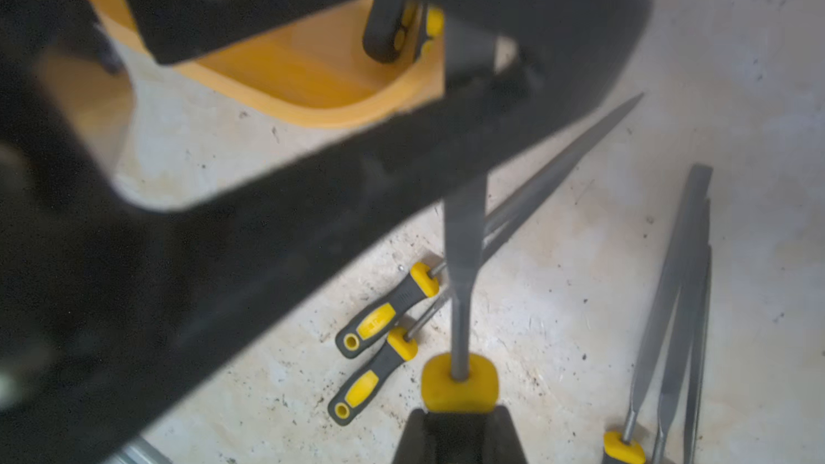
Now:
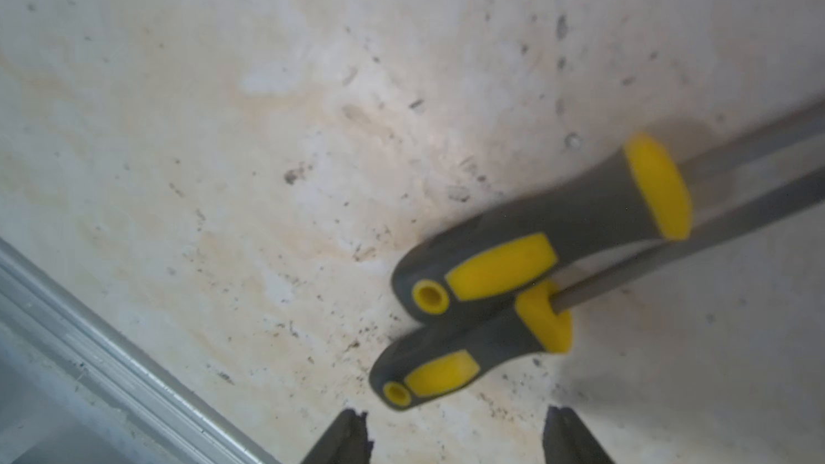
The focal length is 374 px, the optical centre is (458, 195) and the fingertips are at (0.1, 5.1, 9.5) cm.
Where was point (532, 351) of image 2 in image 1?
[400, 363]
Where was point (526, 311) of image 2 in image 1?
[392, 341]
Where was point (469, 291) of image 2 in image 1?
[366, 334]
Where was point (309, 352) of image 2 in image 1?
[294, 416]
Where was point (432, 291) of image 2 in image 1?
[351, 338]
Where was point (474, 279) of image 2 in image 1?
[367, 328]
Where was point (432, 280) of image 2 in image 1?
[351, 333]
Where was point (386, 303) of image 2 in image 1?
[337, 364]
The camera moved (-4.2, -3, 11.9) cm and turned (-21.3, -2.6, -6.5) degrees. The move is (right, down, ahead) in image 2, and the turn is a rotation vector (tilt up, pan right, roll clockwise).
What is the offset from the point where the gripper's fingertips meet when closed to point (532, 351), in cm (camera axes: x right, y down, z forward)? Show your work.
Match in image 1: (400, 363)
Lens distortion: small, but non-square pixels can throw off triangulation
Depth by eye ≈ 8.2 cm
Right of the camera ≈ 1.6 cm
Down from the camera ≈ 3.2 cm
From the fingertips = (right, down, depth) − fingertips = (1.6, 3.2, 8.2) − (0.1, 5.1, 9.5) = (1.5, -1.9, -1.3) cm
If I closed now, would that point be between the fingertips? no
